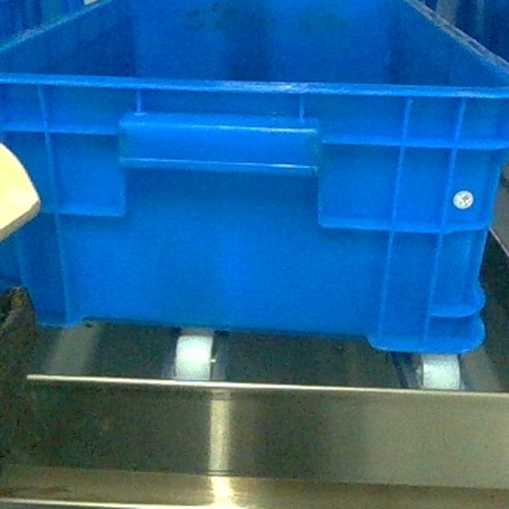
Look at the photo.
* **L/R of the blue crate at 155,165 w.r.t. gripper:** left
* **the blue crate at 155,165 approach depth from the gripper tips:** 193 millimetres
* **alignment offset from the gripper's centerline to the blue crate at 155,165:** left 47 millimetres; down 84 millimetres
